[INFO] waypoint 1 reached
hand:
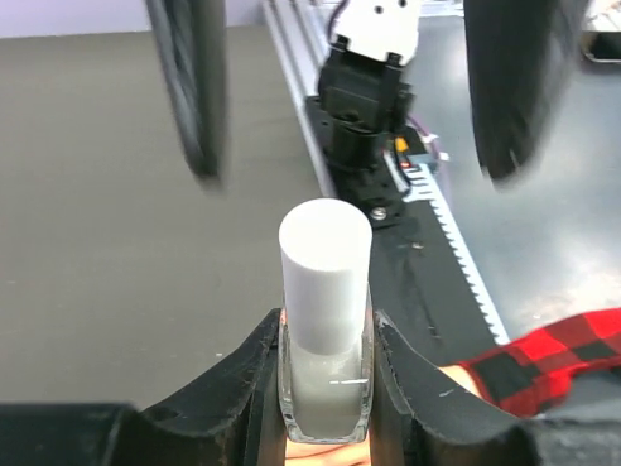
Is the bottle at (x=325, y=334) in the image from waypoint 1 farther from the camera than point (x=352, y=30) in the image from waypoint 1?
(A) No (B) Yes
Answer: A
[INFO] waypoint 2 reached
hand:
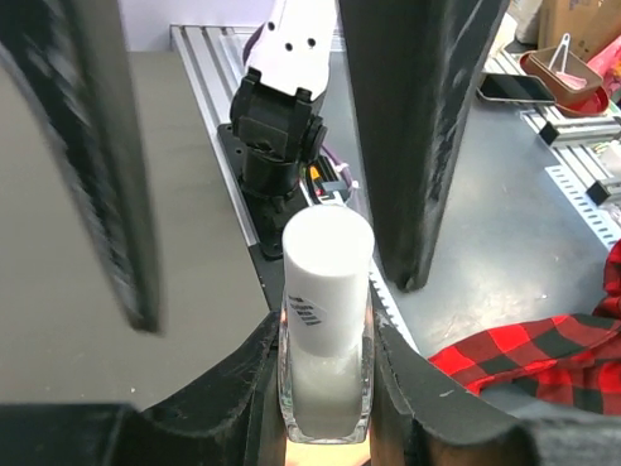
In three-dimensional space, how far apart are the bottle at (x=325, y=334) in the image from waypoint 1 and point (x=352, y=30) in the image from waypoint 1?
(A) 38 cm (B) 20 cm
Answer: A
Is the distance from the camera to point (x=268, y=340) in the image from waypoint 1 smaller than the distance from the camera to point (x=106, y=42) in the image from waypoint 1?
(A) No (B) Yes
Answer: B
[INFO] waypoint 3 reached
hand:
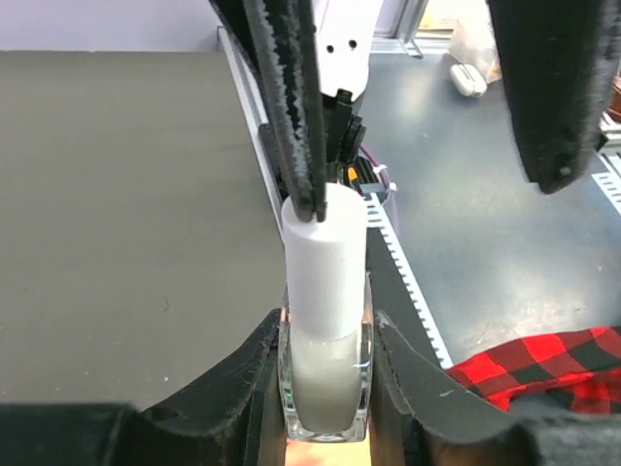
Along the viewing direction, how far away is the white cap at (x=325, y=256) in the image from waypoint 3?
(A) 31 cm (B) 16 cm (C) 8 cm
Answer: C
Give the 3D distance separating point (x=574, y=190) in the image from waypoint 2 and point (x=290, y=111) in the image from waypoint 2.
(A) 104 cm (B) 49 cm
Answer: B
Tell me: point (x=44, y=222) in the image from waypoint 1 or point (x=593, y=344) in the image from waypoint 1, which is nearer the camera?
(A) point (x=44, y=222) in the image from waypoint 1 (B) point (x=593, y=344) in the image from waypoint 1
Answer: B
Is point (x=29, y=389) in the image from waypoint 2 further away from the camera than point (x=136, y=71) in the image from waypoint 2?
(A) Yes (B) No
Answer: B
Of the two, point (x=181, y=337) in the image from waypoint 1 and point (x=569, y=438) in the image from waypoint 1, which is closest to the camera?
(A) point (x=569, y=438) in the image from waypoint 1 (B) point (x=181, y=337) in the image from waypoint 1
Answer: A
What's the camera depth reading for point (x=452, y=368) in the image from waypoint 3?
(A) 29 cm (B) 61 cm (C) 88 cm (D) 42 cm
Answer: D
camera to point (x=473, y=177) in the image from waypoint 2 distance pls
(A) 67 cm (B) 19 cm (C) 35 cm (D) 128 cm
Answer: A
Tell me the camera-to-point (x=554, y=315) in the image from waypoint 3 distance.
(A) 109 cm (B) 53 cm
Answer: B
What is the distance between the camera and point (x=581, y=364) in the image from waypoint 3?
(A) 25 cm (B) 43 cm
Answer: B
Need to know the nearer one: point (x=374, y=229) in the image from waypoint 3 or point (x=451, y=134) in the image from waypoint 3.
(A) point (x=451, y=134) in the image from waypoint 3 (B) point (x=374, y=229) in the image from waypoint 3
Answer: B
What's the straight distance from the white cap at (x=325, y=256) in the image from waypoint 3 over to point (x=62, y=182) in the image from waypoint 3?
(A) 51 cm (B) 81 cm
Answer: A
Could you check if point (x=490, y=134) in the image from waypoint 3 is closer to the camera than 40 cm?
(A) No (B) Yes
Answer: A
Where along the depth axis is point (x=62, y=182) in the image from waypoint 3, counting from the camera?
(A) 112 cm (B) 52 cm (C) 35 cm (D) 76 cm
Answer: B
